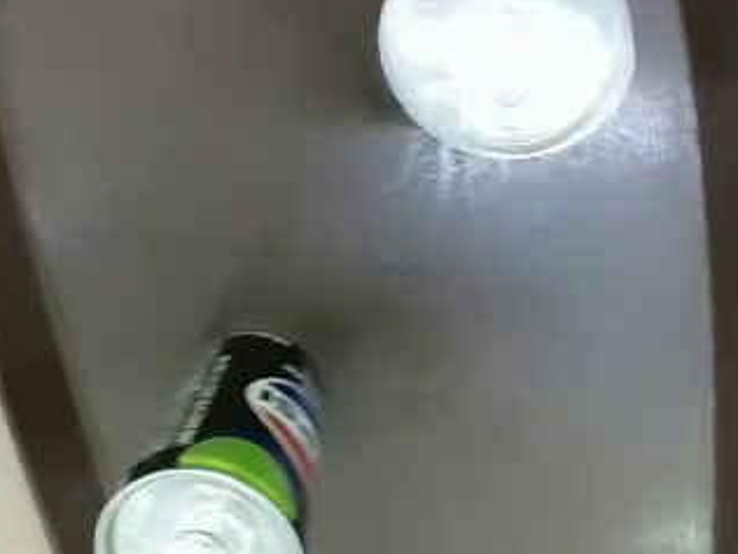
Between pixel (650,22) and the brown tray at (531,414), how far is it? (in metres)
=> about 0.153 metres
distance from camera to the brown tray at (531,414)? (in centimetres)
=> about 31.8 centimetres
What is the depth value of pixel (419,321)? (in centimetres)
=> about 30.8 centimetres
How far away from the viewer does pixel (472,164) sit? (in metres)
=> about 0.295 metres
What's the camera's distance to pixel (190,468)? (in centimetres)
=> about 19.4 centimetres
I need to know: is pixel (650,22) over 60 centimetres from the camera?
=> no
